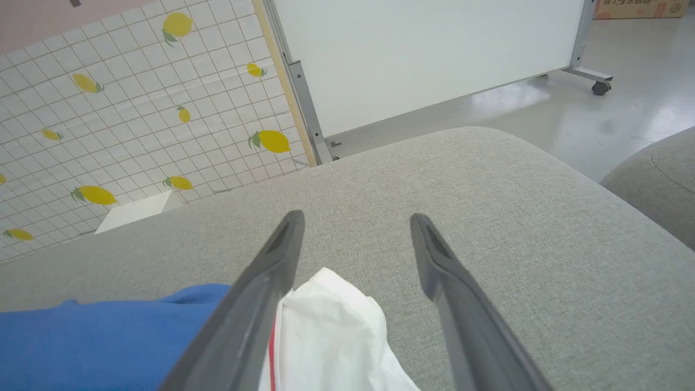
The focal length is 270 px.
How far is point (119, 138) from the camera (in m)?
0.737
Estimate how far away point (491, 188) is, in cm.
28.4
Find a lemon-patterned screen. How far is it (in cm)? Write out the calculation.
Position in the image: (136, 124)
Endpoints: (95, 21), (149, 195)
Span in pixels = √((149 − 95)² + (195 − 21)²) = 182 px
Physical span ≈ 49.2 cm
Distance = focal length × physical span ÷ span in pixels = 270 × 49.2 ÷ 182 = 73.0 cm
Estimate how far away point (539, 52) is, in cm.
103.2
